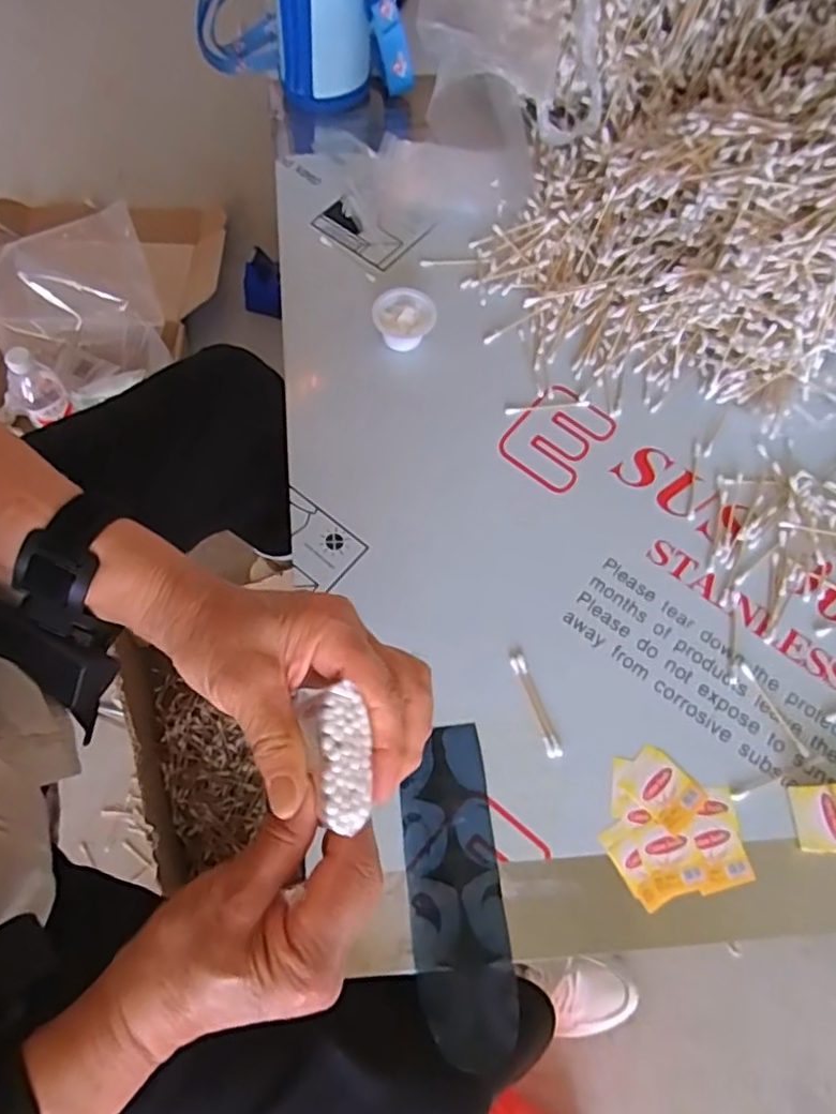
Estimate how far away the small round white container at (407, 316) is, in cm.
59.1
